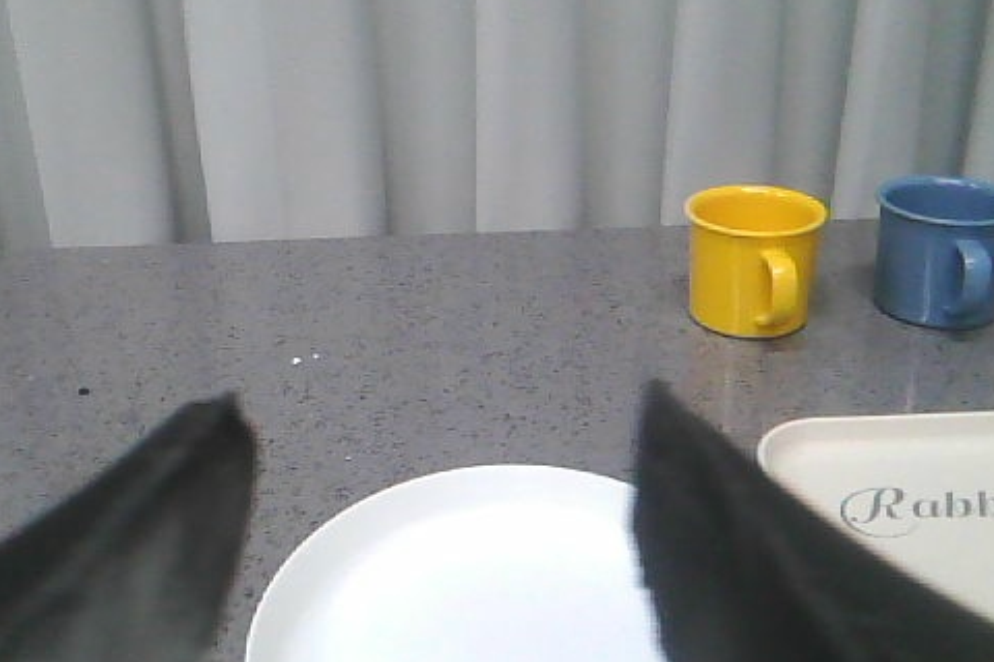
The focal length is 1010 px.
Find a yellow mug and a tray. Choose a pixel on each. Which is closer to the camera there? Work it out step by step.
Yellow mug: at (740, 238), depth: about 55.4 cm
Tray: at (984, 501), depth: about 42.7 cm
Compare the depths: 42.7 < 55.4
Closer to the camera: tray
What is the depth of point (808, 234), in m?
0.552
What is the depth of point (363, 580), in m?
0.406
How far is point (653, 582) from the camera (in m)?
0.107
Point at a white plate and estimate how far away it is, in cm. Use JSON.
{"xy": [469, 609], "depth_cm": 39.4}
